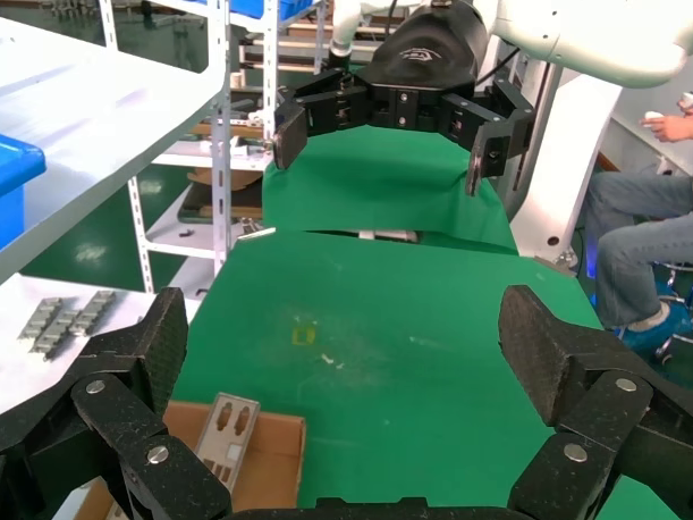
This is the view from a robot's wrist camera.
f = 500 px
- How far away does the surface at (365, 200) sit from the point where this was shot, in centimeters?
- Somewhere near 140.5cm.
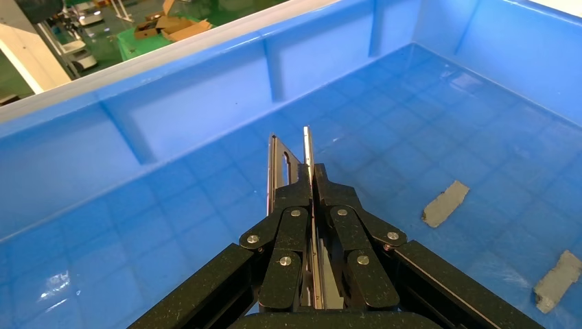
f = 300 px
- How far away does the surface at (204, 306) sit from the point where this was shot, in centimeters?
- Somewhere near 8.0cm.
